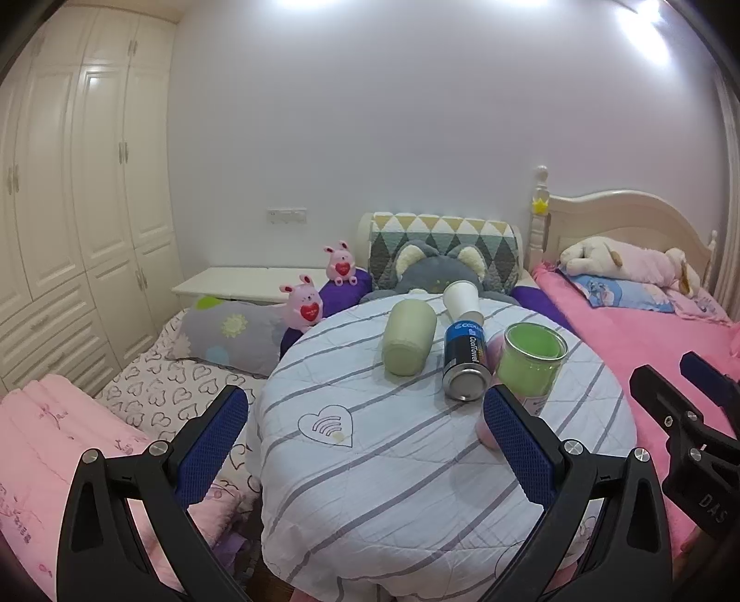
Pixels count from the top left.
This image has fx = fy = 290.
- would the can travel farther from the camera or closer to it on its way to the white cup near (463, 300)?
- Farther
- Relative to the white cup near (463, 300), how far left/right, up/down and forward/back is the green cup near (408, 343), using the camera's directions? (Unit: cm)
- 11.8 cm to the left, 5.8 cm down, 11.9 cm back
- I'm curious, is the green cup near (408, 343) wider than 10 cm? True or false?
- False
